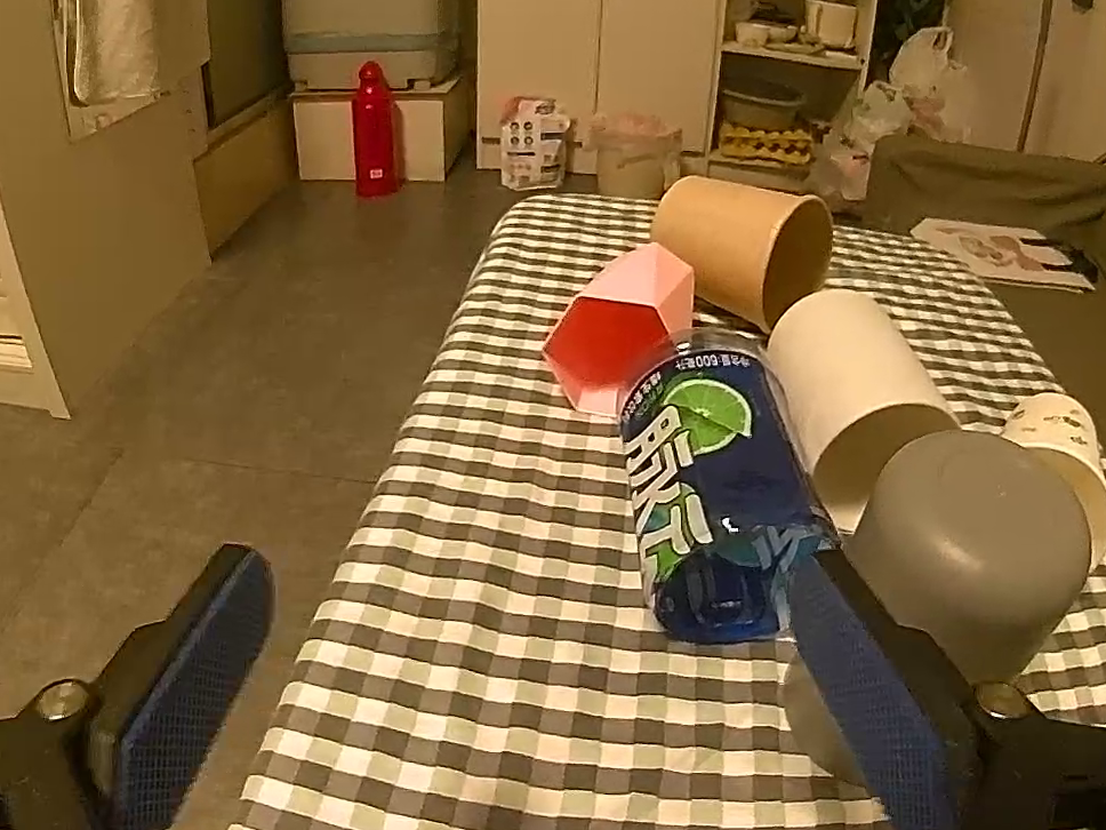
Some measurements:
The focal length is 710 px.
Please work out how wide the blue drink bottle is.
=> Somewhere near 2.3 in.
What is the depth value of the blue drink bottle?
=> Its depth is about 8.3 in.
